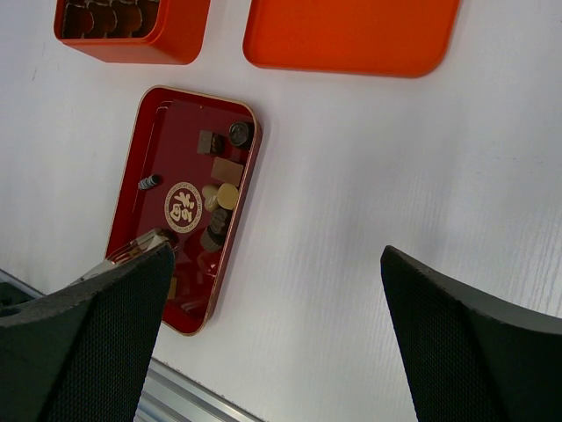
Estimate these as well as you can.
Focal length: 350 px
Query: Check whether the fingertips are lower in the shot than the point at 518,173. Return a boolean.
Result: True
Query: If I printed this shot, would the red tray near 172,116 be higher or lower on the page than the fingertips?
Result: Higher
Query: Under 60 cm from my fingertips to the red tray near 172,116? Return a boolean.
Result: True
